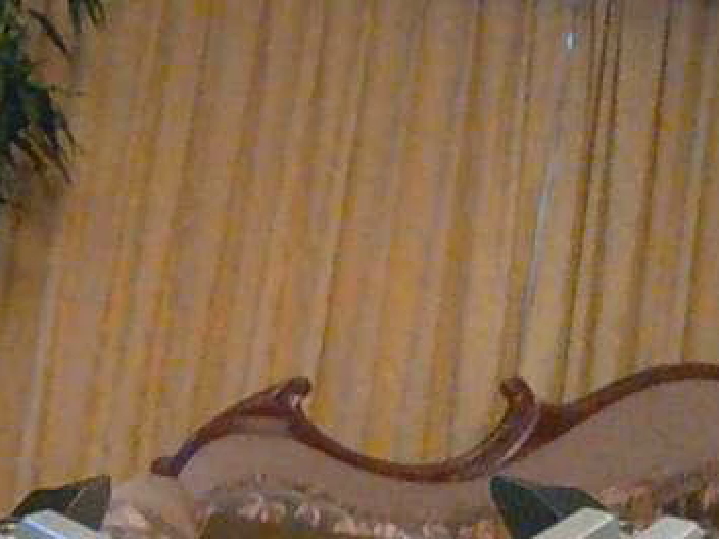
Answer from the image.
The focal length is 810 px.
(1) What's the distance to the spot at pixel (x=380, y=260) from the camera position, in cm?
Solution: ~260.1cm
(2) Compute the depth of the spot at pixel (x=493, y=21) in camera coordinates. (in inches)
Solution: ~105.7in
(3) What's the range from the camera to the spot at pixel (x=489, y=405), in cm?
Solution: ~255.4cm
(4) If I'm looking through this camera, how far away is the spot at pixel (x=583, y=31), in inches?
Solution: ~107.0in
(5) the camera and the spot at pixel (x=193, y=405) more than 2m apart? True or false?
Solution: true
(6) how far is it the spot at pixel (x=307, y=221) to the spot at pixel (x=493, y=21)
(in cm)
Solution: ~88.0cm
